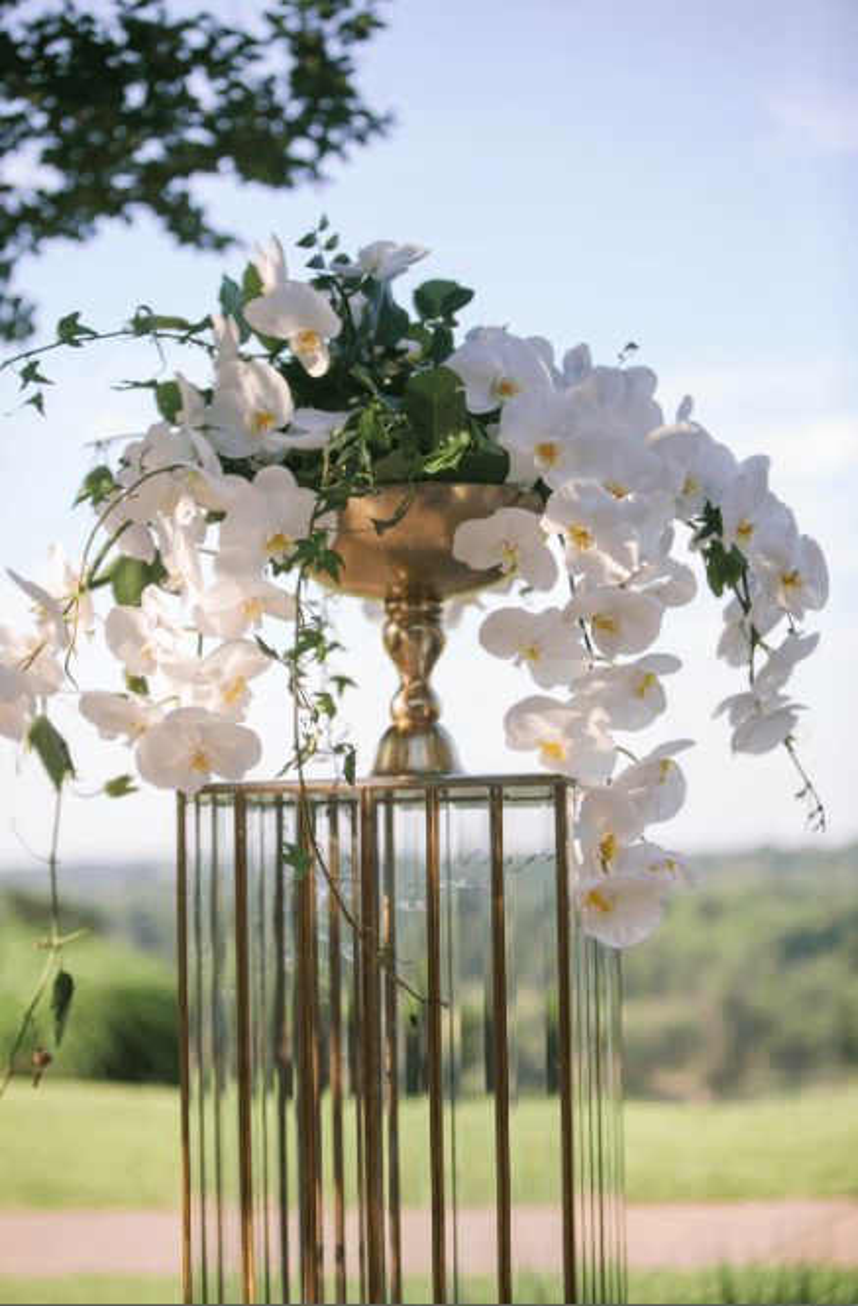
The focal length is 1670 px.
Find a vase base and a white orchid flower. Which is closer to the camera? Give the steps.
Vase base: at (417, 753), depth ~ 134.5 cm
White orchid flower: at (195, 751), depth ~ 113.7 cm
Depths: 113.7 < 134.5
Closer: white orchid flower
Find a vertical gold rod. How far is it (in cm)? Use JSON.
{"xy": [434, 1043], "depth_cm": 124.8}
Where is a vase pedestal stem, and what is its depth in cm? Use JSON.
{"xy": [415, 692], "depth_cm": 139.1}
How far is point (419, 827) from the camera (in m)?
1.27
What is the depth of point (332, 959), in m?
1.29
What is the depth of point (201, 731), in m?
1.13
